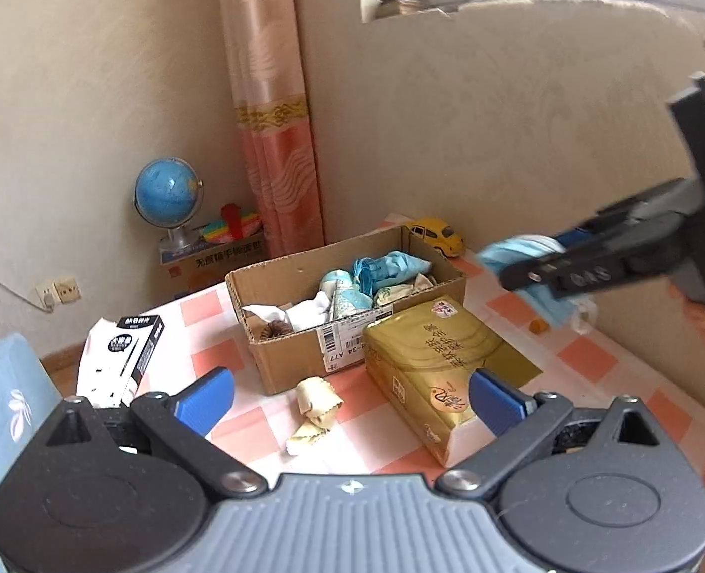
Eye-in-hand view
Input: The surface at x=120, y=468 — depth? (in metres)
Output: 0.056 m
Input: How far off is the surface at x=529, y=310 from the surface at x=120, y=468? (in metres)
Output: 0.441 m
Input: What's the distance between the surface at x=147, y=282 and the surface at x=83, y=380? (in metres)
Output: 0.959 m
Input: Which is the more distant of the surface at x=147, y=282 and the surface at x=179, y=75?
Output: The surface at x=147, y=282
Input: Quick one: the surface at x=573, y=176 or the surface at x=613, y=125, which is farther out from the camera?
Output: The surface at x=573, y=176
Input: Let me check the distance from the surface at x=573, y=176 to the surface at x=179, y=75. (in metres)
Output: 1.160 m
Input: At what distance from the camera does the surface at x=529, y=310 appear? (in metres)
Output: 0.414 m
